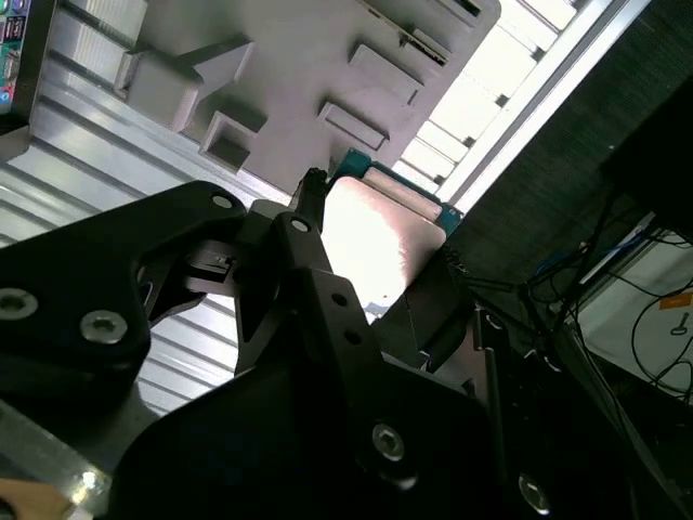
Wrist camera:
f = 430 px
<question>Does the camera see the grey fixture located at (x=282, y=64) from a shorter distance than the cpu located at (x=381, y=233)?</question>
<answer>No.</answer>
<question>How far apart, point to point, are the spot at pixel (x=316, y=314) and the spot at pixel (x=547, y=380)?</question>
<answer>0.064 metres.</answer>
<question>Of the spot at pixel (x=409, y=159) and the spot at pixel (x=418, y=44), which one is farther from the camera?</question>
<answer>The spot at pixel (x=409, y=159).</answer>
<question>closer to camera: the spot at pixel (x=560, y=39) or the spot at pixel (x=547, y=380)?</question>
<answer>The spot at pixel (x=547, y=380).</answer>
